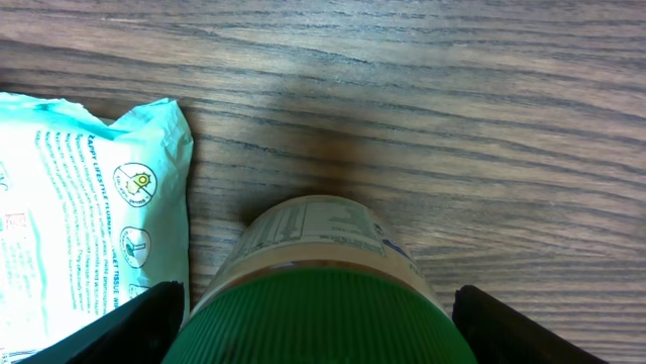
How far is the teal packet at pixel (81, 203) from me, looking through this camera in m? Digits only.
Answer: 0.097
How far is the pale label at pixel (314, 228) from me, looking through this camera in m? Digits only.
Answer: 0.090
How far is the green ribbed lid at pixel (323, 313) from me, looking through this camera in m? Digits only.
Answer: 0.061
